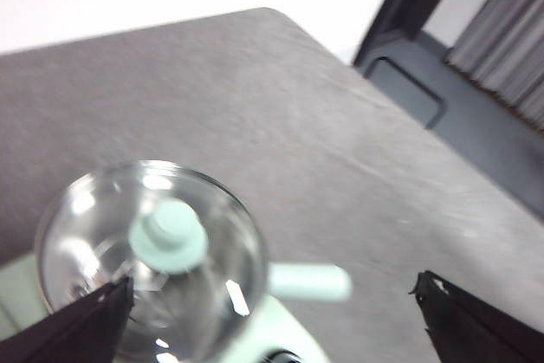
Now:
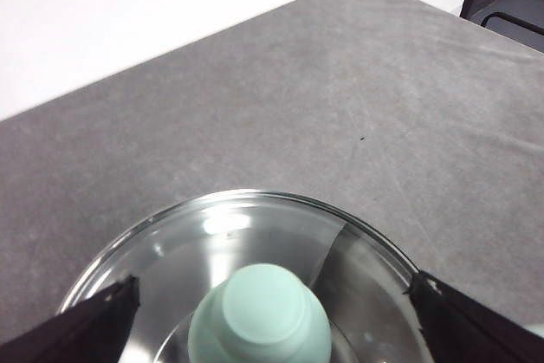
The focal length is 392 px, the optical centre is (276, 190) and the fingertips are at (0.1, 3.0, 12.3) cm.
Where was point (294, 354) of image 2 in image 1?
[187, 244]
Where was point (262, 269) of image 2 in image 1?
[179, 204]
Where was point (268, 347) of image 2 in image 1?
[177, 237]
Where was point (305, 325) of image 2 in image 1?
[195, 232]
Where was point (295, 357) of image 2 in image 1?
[188, 245]
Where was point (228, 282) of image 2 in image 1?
[159, 207]
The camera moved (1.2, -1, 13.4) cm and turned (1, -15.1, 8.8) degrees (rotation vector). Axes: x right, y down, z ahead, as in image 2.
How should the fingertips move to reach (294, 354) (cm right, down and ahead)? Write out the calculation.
Match in image 1: (187, 244)
Lens distortion: small
With the camera's turn undone = (187, 244) rotated by (-1, 15.1, -8.8) degrees = (301, 255)
Shift in y = 255 - 354 = -99 px
Pixels from centre = 255 - 190 = 65 px
Depth = (focal length × move down - pixels from centre × move ahead) / shift = (392 × (-1) - 65 × 13.4) / (-99) = (-392 - 871) / (-99) = -1263 / (-99) = 12.8 cm
Right of the camera = (x - centre x) × depth / focal length = (294 - 276) × 12.8 / 392 = 0.6 cm
Down from the camera = (y - centre y) × depth / focal length = (354 - 190) × 12.8 / 392 = 5.4 cm
Offset = (right, down, depth) - fingertips = (0.6, 5.4, 12.8) - (0.1, 3.0, 12.3) = (0.5, 2.4, 0.5) cm
Would the fingertips close on that exact spot? no
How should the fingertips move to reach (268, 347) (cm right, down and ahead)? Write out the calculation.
Match in image 1: (177, 237)
Lens distortion: small
With the camera's turn undone = (177, 237) rotated by (-1, 15.1, -8.8) degrees = (290, 249)
Shift in y = 249 - 347 = -98 px
Pixels from centre = 249 - 190 = 59 px
Depth = (focal length × move down - pixels from centre × move ahead) / shift = (392 × (-1) - 59 × 13.4) / (-98) = (-392 - 790.6) / (-98) = -1182.6 / (-98) = 12.1 cm
Right of the camera = (x - centre x) × depth / focal length = (268 - 276) × 12.1 / 392 = -0.2 cm
Down from the camera = (y - centre y) × depth / focal length = (347 - 190) × 12.1 / 392 = 4.8 cm
Offset = (right, down, depth) - fingertips = (-0.2, 4.8, 12.1) - (0.1, 3.0, 12.3) = (-0.3, 1.8, -0.2) cm
Would the fingertips close on that exact spot? maybe
